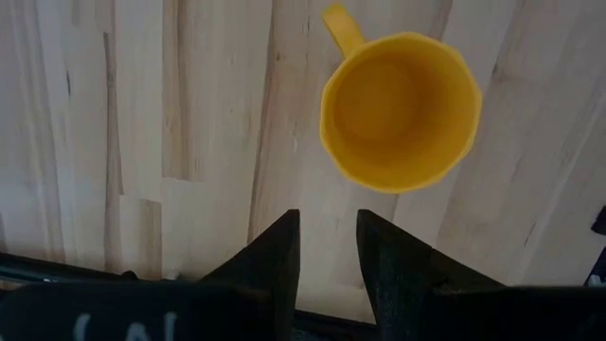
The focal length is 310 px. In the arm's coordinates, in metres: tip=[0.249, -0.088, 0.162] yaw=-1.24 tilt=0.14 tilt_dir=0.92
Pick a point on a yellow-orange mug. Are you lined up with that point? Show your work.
Yellow-orange mug: at (401, 108)
Spot straight below the gripper: (331, 149)
Gap right in the picture ≈ 0.057 m
Gap up in the picture ≈ 0.037 m
Picture right, in the arm's axes = (cos(yaw), sin(yaw)) = (cos(-1.24), sin(-1.24)) = (0.325, -0.946)
Picture up, in the arm's axes = (-sin(yaw), cos(yaw)) = (0.946, 0.325)
Move = gap right × picture right + gap up × picture up = 0.057 × (0.325, -0.946) + 0.037 × (0.946, 0.325) = (0.054, -0.042) m
Goal = tip + move = (0.249, -0.088) + (0.054, -0.042) = (0.303, -0.130) m
Distance to move = √(0.054² + (-0.042)²) = 0.068 m
Lined up (within 0.02 m)? 0.068 ≥ 0.02, so no
